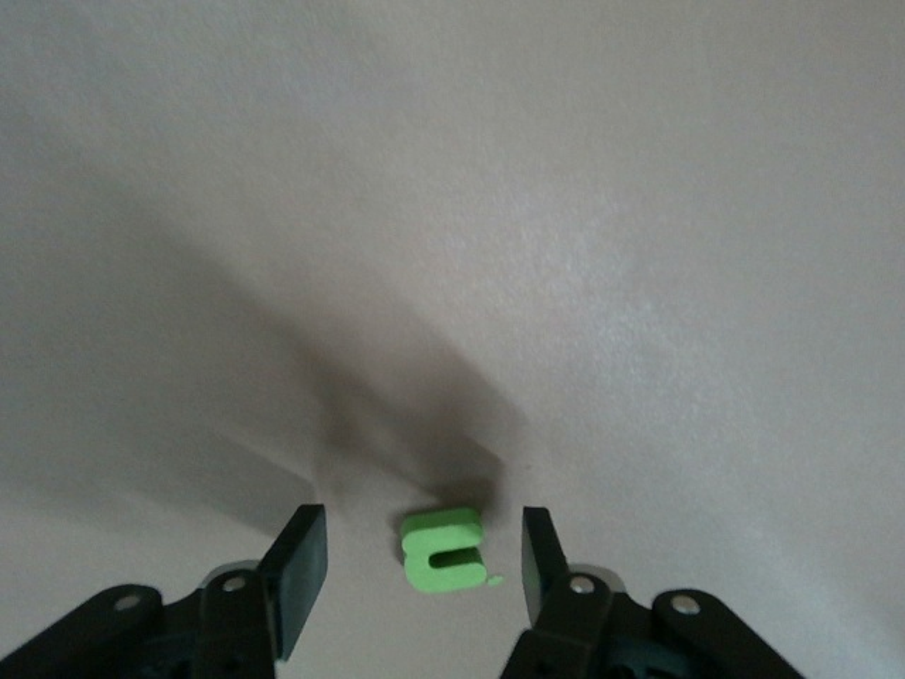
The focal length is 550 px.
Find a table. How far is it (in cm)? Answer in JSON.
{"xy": [566, 214], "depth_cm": 14.4}
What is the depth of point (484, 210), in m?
0.141
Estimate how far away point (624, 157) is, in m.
0.142
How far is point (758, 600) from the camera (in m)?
0.193
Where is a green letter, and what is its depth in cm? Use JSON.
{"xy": [443, 548], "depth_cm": 15.7}
